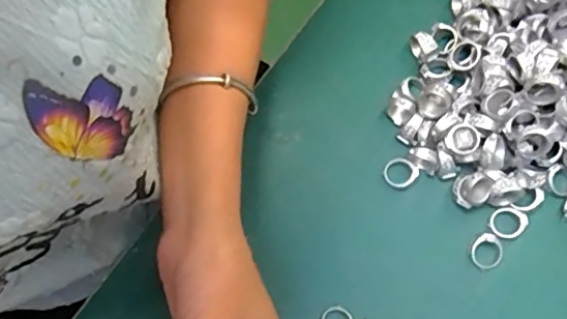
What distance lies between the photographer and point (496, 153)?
1.241 ft

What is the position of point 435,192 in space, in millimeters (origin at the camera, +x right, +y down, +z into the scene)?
(104, 22, 399)

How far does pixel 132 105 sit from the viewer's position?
0.832 ft

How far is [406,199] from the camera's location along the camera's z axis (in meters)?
0.398

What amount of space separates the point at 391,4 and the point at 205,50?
167 mm

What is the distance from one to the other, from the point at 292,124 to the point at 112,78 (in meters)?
0.190

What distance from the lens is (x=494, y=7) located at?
41.5 cm

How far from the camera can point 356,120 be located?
0.413 metres

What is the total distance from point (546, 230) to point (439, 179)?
0.077m

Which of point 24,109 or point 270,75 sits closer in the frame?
point 24,109

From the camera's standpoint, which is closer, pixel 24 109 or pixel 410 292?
pixel 24 109

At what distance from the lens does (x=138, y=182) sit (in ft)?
0.990

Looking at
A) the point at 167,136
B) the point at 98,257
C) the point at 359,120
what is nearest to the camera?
the point at 167,136

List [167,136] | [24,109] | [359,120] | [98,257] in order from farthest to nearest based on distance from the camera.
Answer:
[359,120], [98,257], [167,136], [24,109]

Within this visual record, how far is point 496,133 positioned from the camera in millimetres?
377

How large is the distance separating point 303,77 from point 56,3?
0.230m

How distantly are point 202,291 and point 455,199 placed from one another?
7.61 inches

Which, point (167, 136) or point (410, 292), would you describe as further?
point (410, 292)

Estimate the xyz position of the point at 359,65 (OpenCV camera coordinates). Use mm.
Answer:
(55, -68, 424)

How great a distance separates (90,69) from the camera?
0.228 meters

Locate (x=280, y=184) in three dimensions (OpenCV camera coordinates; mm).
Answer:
(-2, 18, 404)

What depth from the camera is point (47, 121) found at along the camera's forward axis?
0.228 m

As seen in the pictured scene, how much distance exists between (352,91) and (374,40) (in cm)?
4.5
